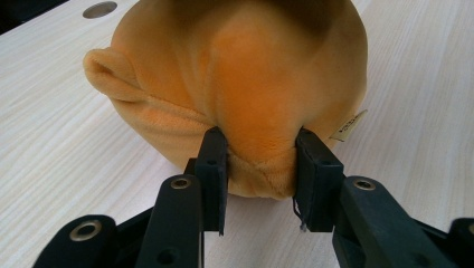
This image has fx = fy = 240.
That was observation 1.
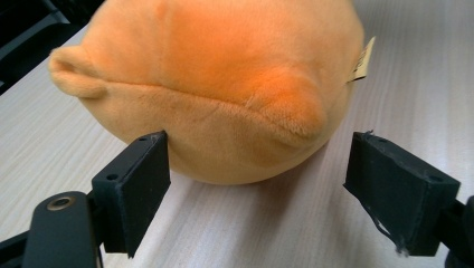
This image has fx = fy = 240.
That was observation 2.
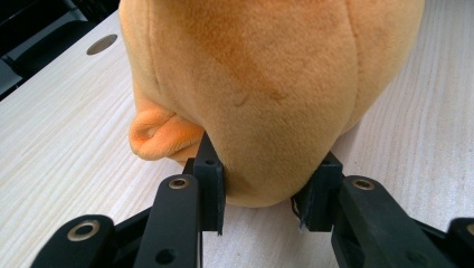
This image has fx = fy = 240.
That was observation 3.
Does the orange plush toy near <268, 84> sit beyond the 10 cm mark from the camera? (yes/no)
No

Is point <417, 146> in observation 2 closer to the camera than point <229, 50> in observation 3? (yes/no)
No

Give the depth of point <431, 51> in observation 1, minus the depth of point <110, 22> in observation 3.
-18.2 cm

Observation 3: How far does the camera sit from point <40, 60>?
~100.8 cm

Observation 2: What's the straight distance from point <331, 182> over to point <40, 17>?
~159.2 cm

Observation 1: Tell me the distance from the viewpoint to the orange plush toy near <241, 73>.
~9.8 cm

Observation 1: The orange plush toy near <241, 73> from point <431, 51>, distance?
~21.4 cm

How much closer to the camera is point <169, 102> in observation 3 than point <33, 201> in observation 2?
10.1 cm

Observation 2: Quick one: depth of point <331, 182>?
~12.6 cm

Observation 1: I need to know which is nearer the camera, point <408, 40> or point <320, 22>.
Point <320, 22>

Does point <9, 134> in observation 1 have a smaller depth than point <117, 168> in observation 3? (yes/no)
No

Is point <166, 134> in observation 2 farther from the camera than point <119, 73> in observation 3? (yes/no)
No

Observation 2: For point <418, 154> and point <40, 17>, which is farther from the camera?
Point <40, 17>

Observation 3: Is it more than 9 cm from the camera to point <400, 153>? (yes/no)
Yes

